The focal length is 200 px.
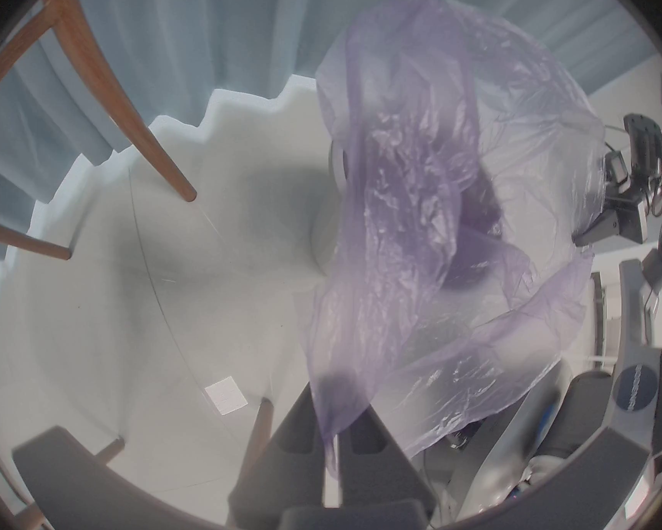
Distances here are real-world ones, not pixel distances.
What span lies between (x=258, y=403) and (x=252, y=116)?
0.609 m

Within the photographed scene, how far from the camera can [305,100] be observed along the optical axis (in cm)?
43.2

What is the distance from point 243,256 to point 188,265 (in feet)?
0.337

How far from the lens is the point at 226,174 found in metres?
0.352

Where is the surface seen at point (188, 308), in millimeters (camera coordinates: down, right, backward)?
(75, -249, -296)

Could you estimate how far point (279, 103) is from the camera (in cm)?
40.9

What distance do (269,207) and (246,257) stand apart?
0.106 meters

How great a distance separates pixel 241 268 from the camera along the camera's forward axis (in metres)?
0.333

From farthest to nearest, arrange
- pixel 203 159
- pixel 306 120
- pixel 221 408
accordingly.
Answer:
pixel 306 120, pixel 203 159, pixel 221 408

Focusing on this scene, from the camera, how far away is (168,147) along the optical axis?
1.056 feet

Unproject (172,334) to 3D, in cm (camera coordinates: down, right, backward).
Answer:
(11.9, -28.0, -27.9)

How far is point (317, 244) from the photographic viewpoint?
335mm

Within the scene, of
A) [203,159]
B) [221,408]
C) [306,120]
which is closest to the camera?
[221,408]

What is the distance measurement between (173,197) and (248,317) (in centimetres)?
27.9

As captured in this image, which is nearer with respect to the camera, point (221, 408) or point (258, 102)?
point (221, 408)

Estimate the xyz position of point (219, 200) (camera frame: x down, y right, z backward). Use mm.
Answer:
(-126, -213, -341)

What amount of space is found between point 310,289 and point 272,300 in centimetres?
7.2

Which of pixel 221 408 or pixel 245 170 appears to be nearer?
pixel 221 408

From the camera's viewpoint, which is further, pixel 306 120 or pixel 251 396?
pixel 306 120

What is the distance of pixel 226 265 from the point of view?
0.326m

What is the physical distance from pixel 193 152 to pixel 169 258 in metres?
0.232

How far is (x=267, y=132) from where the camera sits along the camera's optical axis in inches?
15.37

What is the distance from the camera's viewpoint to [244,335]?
314mm
